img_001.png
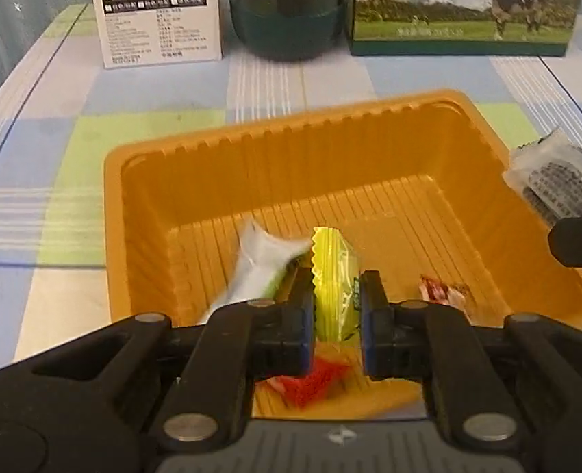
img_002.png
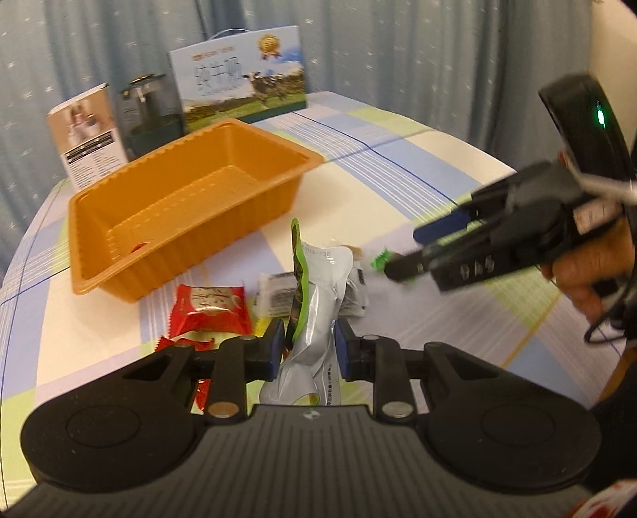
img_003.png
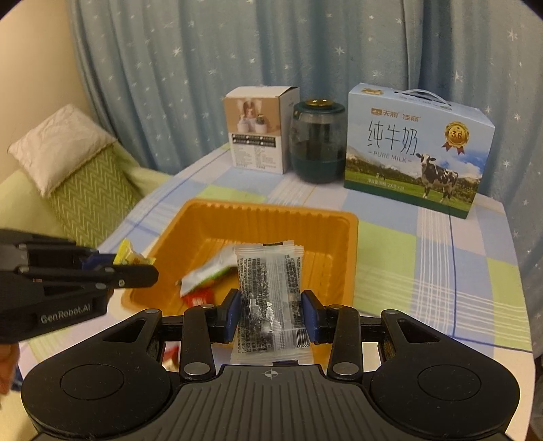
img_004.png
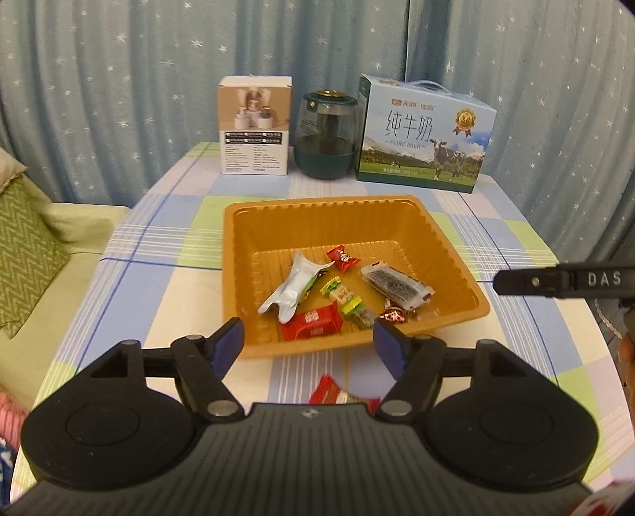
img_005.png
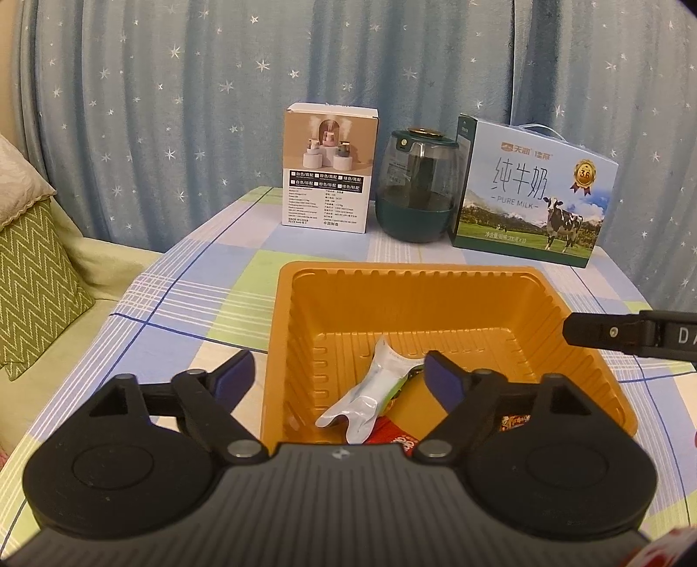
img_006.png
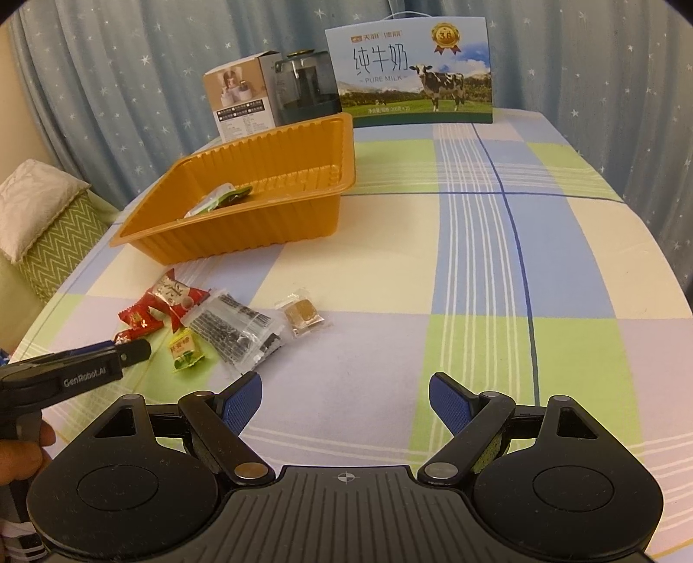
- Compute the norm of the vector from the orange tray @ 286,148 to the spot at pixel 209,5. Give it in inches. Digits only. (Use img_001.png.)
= 8.7
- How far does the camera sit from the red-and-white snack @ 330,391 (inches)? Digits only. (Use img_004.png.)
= 9.4
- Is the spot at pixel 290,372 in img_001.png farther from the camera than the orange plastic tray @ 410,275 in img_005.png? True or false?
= false
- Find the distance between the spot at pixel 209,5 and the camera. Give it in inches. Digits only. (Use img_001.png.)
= 18.7
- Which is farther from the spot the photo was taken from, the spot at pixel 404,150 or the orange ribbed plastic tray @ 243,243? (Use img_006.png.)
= spot at pixel 404,150
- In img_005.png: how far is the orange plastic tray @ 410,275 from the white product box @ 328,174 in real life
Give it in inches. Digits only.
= 9.3
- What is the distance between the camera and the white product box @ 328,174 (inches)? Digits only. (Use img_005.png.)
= 18.2
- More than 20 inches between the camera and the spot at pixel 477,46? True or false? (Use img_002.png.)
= true
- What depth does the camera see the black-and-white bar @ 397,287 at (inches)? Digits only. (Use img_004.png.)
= 13.0
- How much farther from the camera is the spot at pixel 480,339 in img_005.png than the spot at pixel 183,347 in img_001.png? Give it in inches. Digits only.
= 8.5
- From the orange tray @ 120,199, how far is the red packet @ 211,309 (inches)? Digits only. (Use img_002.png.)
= 10.0
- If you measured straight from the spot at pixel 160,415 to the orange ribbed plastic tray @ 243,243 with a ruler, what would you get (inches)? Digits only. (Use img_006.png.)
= 10.0
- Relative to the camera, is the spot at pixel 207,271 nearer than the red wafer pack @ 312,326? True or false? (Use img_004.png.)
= false
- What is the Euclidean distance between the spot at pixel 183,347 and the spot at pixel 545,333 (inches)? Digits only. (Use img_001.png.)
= 2.7
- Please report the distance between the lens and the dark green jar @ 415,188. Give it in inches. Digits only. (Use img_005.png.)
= 17.2
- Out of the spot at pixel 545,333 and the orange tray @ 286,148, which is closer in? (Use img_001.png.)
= spot at pixel 545,333
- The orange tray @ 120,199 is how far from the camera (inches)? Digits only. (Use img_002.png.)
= 13.4
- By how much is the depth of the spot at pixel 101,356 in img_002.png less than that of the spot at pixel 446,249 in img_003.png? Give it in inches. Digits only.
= 5.9
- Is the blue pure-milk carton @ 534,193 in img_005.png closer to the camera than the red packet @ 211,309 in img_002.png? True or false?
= false
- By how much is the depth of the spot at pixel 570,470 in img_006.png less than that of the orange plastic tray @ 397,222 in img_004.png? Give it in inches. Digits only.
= 14.7
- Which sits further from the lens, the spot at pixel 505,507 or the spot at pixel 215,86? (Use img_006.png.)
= spot at pixel 215,86
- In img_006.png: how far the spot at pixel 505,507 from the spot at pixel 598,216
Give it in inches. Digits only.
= 13.5
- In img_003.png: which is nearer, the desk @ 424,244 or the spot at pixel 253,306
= spot at pixel 253,306
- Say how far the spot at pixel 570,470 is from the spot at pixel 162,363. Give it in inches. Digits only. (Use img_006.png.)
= 10.8
